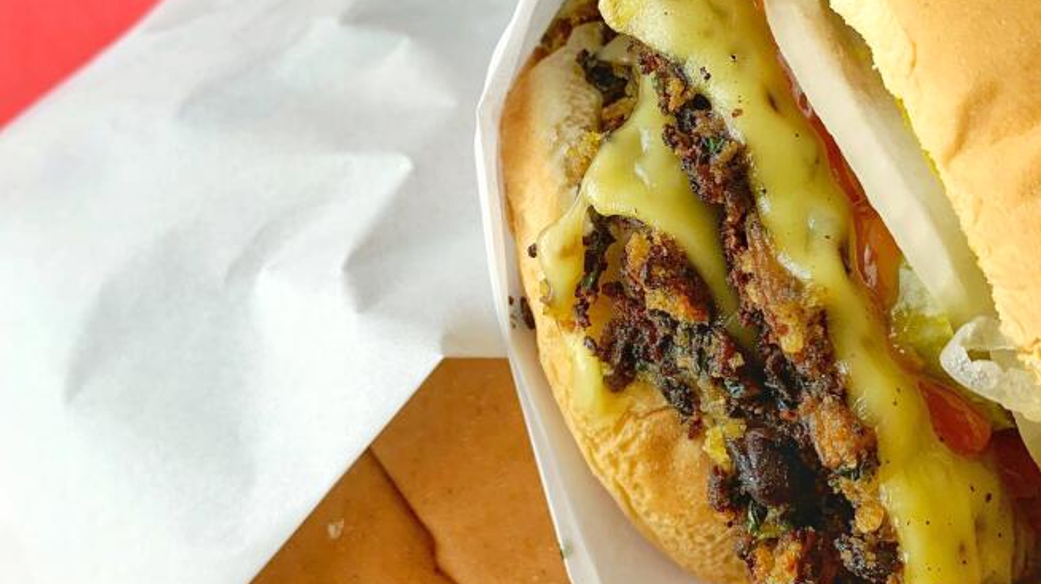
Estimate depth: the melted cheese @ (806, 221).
22.7 centimeters
